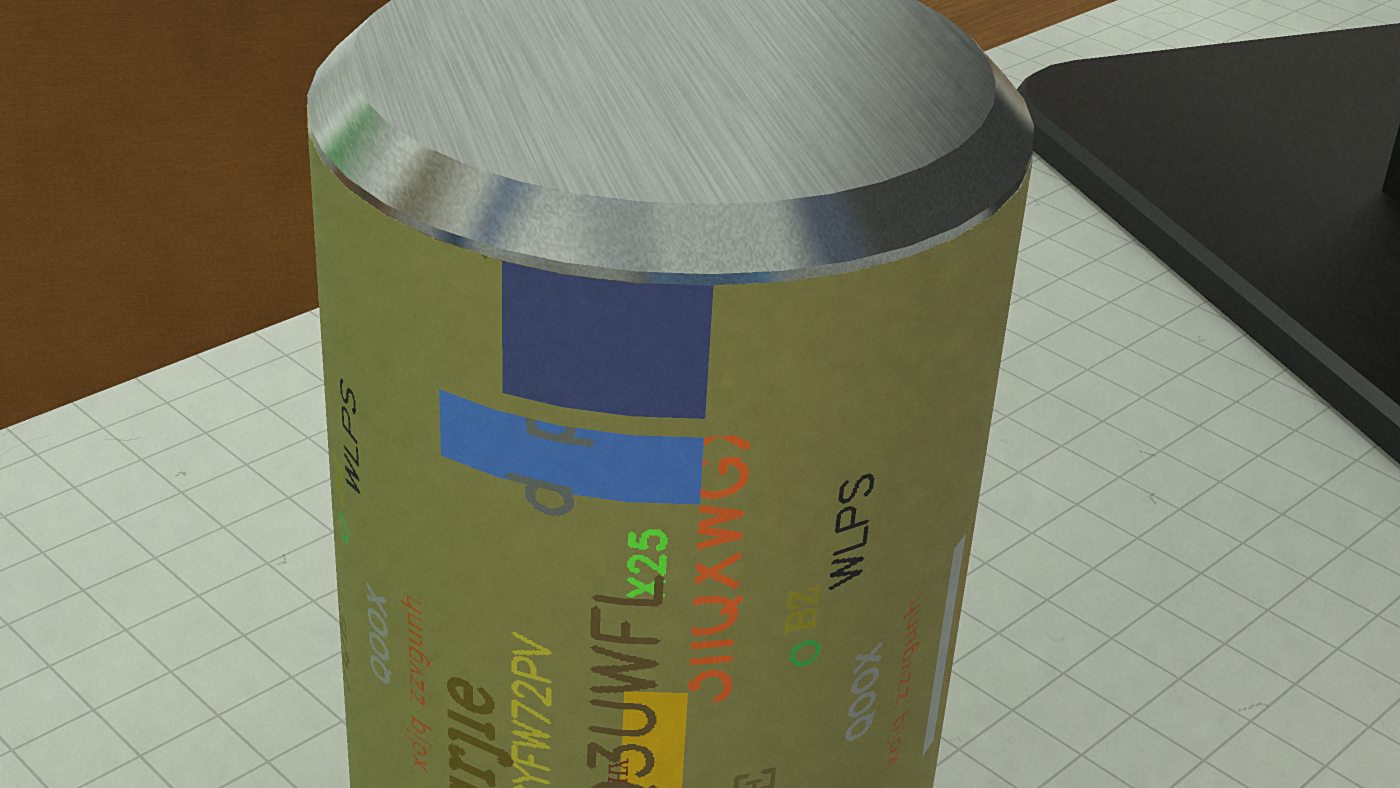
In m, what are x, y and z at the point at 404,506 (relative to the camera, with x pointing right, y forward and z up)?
(-0.026, 0.172, -0.010)

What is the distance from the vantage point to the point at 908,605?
18.0cm

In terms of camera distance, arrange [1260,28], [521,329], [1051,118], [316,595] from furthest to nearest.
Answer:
[1260,28] > [1051,118] > [316,595] > [521,329]

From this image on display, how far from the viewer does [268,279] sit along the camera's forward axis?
127.4 centimetres

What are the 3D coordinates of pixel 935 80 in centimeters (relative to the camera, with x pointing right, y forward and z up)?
(2.1, 17.3, 2.8)

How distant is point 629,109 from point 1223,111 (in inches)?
12.34

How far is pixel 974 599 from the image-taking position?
307 mm

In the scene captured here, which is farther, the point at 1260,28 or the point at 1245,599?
the point at 1260,28

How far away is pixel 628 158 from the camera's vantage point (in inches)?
6.17

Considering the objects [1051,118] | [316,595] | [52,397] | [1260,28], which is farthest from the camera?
[52,397]

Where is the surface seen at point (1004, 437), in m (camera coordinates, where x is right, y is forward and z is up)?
(0.055, 0.346, -0.008)

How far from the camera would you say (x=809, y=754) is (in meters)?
0.182

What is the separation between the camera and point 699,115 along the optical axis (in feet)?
0.540

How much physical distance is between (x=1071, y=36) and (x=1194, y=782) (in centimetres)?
27.9

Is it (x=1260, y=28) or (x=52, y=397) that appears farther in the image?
(x=52, y=397)

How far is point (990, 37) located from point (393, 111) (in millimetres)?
2076

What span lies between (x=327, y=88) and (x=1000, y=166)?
0.059 m

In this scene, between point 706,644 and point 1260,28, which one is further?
point 1260,28

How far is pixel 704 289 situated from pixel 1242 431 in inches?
8.87

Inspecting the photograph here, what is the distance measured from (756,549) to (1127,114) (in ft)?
0.997

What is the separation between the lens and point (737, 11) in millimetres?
185

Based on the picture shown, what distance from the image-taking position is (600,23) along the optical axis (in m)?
0.181

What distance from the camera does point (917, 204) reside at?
0.157 metres
